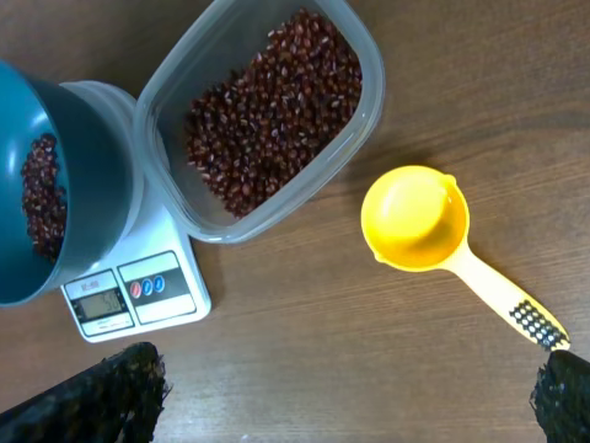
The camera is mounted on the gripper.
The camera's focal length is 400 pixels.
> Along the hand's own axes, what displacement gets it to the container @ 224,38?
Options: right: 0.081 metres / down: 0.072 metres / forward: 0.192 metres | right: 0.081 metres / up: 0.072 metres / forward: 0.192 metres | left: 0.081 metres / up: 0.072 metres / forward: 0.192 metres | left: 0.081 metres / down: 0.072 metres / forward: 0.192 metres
left: 0.081 metres / up: 0.072 metres / forward: 0.192 metres
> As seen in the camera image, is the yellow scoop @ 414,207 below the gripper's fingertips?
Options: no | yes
no
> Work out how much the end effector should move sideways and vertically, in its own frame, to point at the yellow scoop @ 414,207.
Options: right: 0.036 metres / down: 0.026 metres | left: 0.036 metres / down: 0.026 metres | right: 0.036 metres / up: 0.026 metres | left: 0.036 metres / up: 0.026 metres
right: 0.036 metres / down: 0.026 metres
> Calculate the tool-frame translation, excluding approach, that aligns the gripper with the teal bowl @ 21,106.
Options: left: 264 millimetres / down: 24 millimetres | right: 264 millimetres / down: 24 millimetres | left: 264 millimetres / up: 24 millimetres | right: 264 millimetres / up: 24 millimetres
left: 264 millimetres / up: 24 millimetres
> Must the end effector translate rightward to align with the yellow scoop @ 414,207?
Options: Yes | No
Yes
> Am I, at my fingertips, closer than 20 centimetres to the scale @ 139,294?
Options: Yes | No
No
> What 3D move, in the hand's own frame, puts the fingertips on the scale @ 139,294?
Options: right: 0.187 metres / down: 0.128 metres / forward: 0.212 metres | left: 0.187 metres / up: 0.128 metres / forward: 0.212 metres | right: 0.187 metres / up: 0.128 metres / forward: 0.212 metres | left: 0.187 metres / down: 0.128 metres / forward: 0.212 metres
left: 0.187 metres / down: 0.128 metres / forward: 0.212 metres
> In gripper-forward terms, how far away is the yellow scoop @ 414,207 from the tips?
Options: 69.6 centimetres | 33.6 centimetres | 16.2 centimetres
16.2 centimetres
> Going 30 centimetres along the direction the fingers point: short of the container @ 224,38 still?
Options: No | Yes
No
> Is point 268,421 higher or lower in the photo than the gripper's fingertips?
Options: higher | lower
lower
